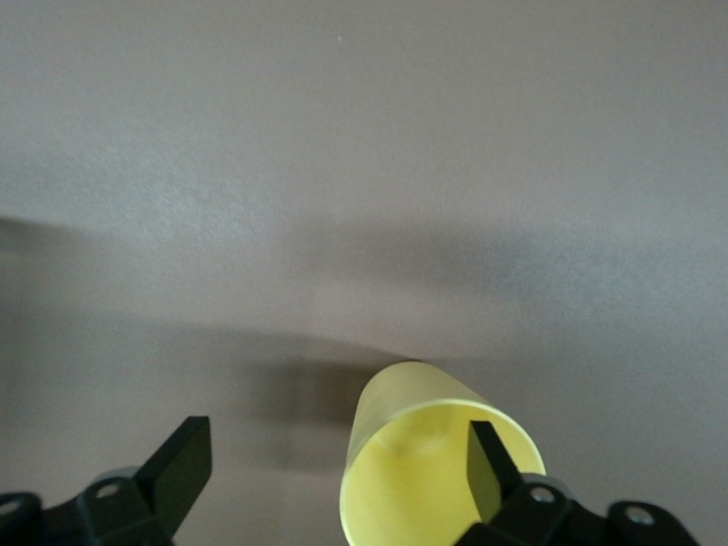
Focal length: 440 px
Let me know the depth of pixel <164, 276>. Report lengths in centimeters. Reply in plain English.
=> About 22.4 cm.
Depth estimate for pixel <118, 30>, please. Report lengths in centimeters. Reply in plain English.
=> Somewhere near 21.1 cm.
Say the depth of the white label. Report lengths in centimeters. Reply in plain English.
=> I can't find the white label in this picture.
